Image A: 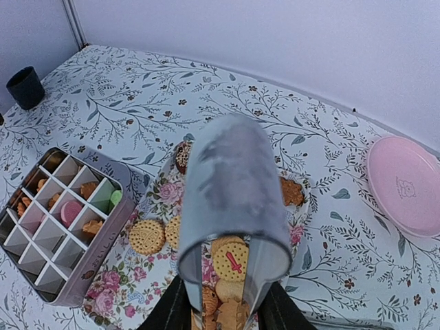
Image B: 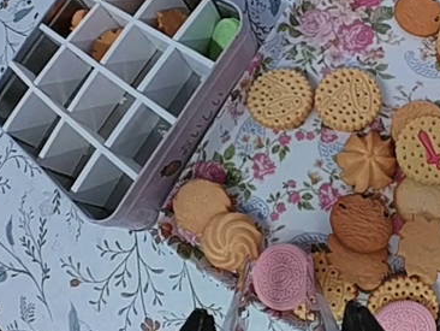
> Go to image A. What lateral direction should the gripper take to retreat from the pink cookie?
Right
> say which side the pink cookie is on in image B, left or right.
Right
